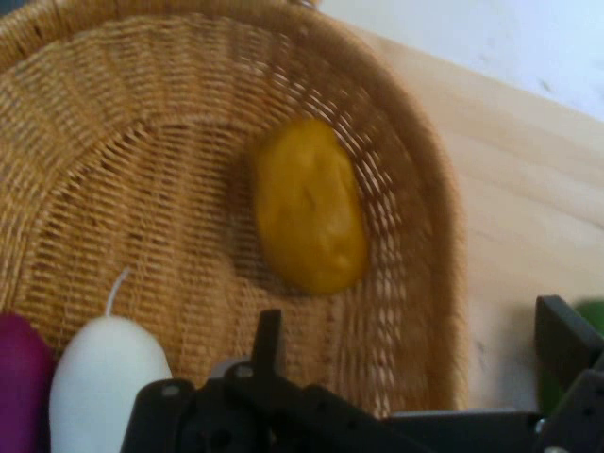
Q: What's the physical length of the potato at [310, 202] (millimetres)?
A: 90 mm.
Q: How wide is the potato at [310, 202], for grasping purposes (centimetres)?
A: 5.3 cm.
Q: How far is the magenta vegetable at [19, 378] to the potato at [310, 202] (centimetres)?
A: 15.1 cm.
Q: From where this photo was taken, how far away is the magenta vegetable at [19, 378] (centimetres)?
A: 24.8 cm.
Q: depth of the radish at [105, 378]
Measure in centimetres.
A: 24.7 cm.
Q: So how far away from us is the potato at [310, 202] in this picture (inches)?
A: 10.9 in.
